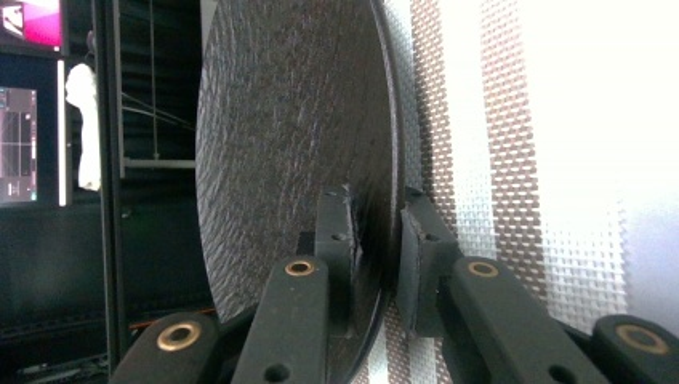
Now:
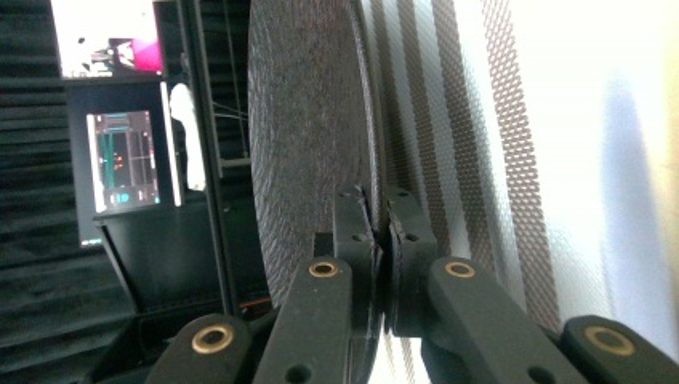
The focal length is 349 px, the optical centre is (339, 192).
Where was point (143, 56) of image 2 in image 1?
[37, 26]
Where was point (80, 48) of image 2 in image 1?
out of view
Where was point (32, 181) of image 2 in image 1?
out of view
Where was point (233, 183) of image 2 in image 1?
[136, 185]
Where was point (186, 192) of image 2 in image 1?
[75, 191]
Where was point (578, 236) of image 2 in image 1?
[587, 249]
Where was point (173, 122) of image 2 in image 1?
[68, 107]
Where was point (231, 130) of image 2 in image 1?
[141, 127]
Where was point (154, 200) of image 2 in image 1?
[30, 197]
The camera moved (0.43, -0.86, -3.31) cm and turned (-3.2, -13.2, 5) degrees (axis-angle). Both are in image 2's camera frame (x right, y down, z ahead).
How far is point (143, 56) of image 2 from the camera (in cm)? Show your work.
Match in image 1: (37, 26)
Lens distortion: small
Without the rotation = (37, 26) rotated by (3.2, 13.2, -5) degrees = (139, 50)
Disparity in y = 50 - 56 = -6 px, too small to triangulate
Estimated depth ≈ 136.8 cm
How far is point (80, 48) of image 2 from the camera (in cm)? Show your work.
Match in image 1: out of view, so can't triangulate
Estimated depth ≈ 131.6 cm
